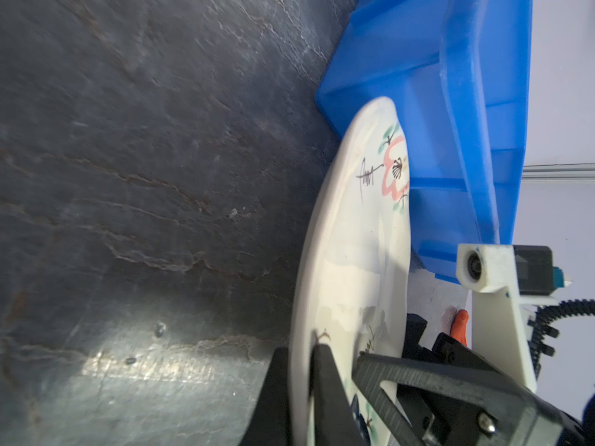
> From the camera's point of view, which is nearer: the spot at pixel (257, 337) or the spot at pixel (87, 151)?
the spot at pixel (87, 151)
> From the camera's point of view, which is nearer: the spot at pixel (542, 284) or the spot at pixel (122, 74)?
the spot at pixel (122, 74)
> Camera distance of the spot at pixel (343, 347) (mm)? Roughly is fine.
125 mm
